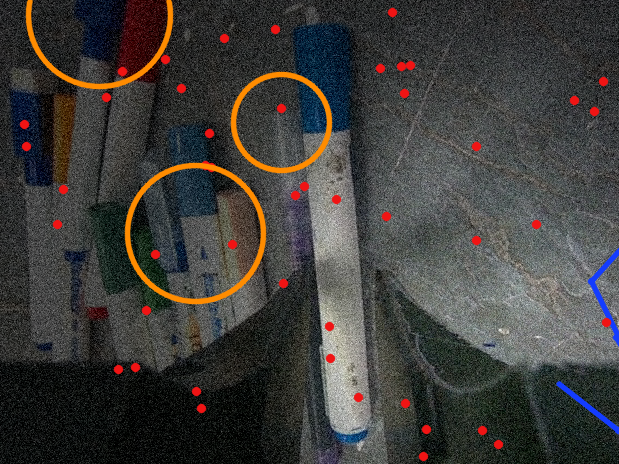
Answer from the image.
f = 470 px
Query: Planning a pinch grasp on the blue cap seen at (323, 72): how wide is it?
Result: Around 15 mm.
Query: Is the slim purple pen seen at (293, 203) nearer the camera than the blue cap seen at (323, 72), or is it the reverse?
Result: The blue cap.
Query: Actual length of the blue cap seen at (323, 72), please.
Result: Around 28 mm.
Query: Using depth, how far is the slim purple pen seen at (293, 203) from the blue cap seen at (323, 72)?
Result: Around 49 mm.
